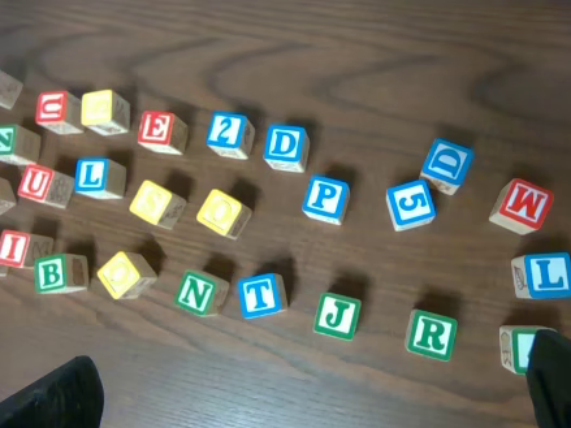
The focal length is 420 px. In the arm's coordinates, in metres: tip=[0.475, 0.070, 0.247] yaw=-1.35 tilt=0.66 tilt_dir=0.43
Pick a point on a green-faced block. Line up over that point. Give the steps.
Green-faced block: at (337, 315)
Spot straight below the gripper: (350, 336)
Offset right in the image ≈ -0.009 m
Offset up in the image ≈ 0.015 m
Image right, in the arm's axes = (cos(yaw), sin(yaw)) = (cos(-1.35), sin(-1.35)) = (0.219, -0.976)
Image up, in the arm's axes = (-sin(yaw), cos(yaw)) = (0.976, 0.219)
Move = offset right × image right + offset up × image up = -0.009 × (0.219, -0.976) + 0.015 × (0.976, 0.219) = (0.013, 0.012) m
Target = tip + move = (0.475, 0.070) + (0.013, 0.012) = (0.488, 0.082) m
Distance to move = √(0.013² + 0.012²) = 0.018 m
Lined up before moving (within 0.02 m)? 0.018 < 0.02, so yes
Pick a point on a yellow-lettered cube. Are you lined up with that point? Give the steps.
Yellow-lettered cube: at (224, 214)
Spot straight below the gripper: (350, 336)
Offset right in the image ≈ -0.100 m
Offset up in the image ≈ 0.094 m
Image right, in the arm's axes = (cos(yaw), sin(yaw)) = (cos(-1.35), sin(-1.35)) = (0.219, -0.976)
Image up, in the arm's axes = (-sin(yaw), cos(yaw)) = (0.976, 0.219)
Move = offset right × image right + offset up × image up = -0.100 × (0.219, -0.976) + 0.094 × (0.976, 0.219) = (0.070, 0.118) m
Target = tip + move = (0.475, 0.070) + (0.070, 0.118) = (0.545, 0.188) m
Distance to move = √(0.070² + 0.118²) = 0.137 m
Lined up (within 0.02 m)? 0.137 ≥ 0.02, so no
